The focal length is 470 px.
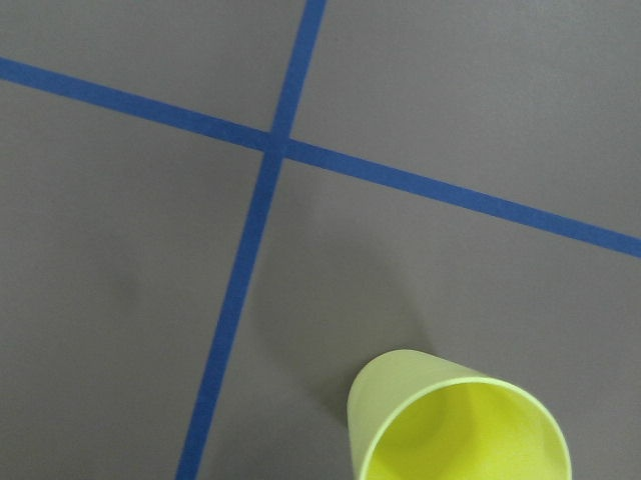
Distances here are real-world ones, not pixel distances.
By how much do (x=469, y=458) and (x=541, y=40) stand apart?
215mm

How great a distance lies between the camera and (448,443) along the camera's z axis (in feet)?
0.740

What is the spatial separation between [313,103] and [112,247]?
120 millimetres

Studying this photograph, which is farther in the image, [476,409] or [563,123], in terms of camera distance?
[563,123]

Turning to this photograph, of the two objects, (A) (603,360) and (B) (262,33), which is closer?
(B) (262,33)

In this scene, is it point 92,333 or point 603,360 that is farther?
point 603,360

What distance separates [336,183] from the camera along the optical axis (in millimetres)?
233

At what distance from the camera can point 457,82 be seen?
240 mm

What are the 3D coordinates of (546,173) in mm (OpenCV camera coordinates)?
(119, -37, 246)

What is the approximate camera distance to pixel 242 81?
0.228m

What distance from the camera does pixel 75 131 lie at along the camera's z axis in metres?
0.219

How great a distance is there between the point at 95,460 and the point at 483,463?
7.13 inches

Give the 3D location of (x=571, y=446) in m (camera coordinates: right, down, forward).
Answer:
(0.134, 0.110, 0.249)

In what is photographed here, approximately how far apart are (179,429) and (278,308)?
7.5 centimetres

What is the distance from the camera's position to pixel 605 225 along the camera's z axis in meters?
0.250

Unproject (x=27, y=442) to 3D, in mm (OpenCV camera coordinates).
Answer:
(-138, 94, 217)

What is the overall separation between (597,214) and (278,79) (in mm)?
182

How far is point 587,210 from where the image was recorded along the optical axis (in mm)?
249

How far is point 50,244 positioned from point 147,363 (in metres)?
0.072

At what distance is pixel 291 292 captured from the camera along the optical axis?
231 mm

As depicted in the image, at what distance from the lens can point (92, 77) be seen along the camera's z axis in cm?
22.0
